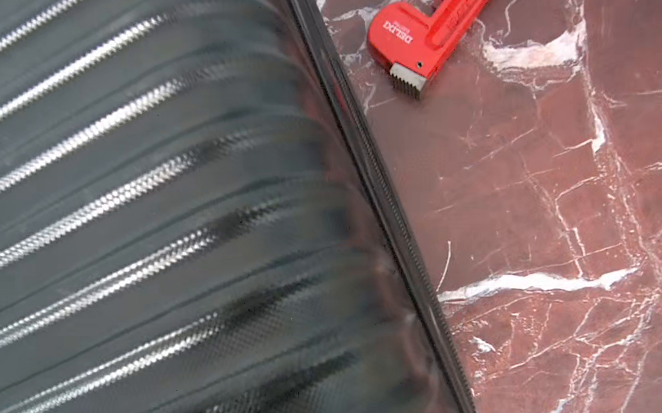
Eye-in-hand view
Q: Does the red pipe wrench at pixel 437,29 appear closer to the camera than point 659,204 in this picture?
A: no
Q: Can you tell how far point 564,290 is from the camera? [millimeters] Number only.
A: 287
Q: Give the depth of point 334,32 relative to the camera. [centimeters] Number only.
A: 36.8
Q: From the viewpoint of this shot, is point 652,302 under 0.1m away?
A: no
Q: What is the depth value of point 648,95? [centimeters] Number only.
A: 30.2
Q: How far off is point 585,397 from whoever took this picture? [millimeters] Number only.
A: 270
